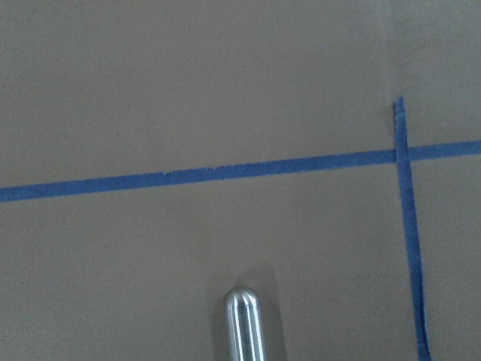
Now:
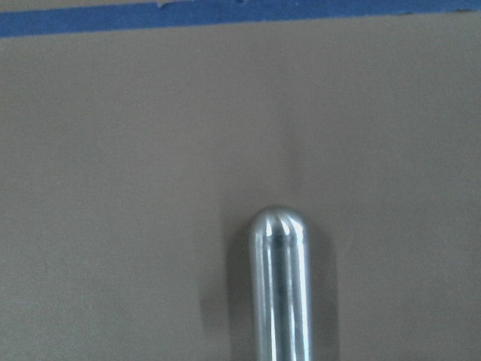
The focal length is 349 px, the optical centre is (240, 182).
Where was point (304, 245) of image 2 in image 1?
[257, 310]
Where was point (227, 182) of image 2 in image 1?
[208, 273]
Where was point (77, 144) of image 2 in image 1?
[113, 255]
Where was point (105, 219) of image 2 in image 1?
[131, 302]
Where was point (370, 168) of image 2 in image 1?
[296, 259]
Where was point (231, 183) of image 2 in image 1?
[211, 274]
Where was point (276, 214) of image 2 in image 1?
[239, 292]
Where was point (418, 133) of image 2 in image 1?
[322, 236]
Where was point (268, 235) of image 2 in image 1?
[235, 305]
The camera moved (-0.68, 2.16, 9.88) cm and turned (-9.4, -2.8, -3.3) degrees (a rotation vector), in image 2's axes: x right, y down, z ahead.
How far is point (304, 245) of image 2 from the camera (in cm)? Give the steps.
Same point in image 1: (257, 310)
Lens distortion: small
Without the rotation = (257, 310) rotated by (9.4, 2.8, 3.3) degrees = (268, 250)
Shift in x = 268 - 304 = -36 px
Pixels from centre = 268 - 240 = 28 px
Depth = (focal length * move right - pixels from centre * move ahead) / shift = (349 * (-0.68) - 28 * 9.88) / (-36) = (-237.32 - 276.64) / (-36) = -513.96 / (-36) = 14.3 cm
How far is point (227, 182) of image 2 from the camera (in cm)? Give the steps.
Same point in image 1: (208, 273)
Lens distortion: small
Without the rotation = (208, 273) rotated by (9.4, 2.8, 3.3) degrees = (222, 212)
Shift in y = 212 - 182 = 30 px
Pixels from centre = 212 - 182 = 30 px
Depth = (focal length * move down - pixels from centre * move ahead) / shift = (349 * 2.16 - 30 * 9.88) / 30 = (753.84 - 296.4) / 30 = 457.44 / 30 = 15.2 cm
